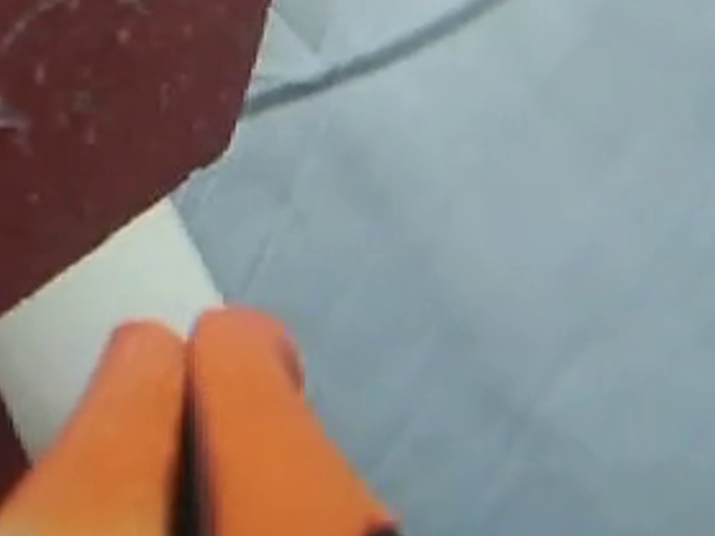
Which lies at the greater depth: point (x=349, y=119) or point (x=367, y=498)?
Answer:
point (x=349, y=119)
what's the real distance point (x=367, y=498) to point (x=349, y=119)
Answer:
roughly 244 millimeters
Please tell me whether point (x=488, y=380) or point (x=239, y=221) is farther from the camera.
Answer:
point (x=239, y=221)
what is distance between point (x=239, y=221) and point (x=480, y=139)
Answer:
roughly 91 millimeters
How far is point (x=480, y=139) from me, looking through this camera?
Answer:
roughly 297 millimeters
